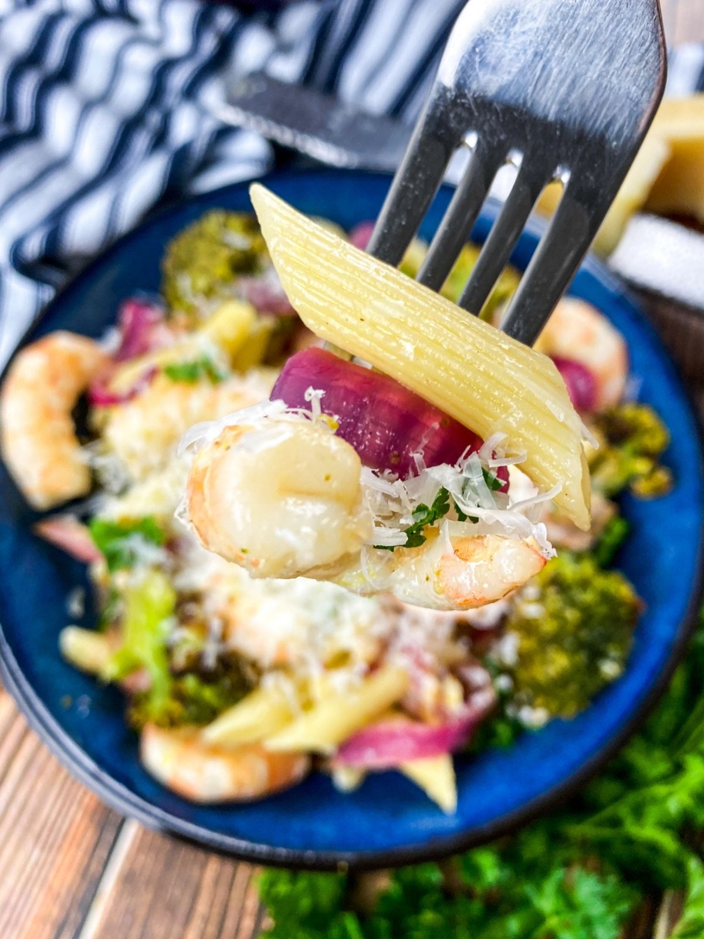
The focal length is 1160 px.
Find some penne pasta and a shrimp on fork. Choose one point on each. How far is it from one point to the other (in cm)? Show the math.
Penne pasta: pixel (431, 348), depth ~ 15.1 cm
Shrimp on fork: pixel (332, 522), depth ~ 14.4 cm
Gap in the image plane ~ 2.6 cm
Depth gap = 15.1 - 14.4 = 0.7 cm
Total distance = sqrt(gap in the image plane**2 + depth gap**2) = sqrt(2.6**2 + 0.7**2) = 2.7 cm
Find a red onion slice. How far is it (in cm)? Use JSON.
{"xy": [376, 413], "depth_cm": 15.7}
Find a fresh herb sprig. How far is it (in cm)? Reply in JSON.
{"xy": [436, 514], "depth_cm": 15.1}
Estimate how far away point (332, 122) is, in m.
0.315
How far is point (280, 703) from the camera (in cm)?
25.9
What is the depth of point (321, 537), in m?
0.144
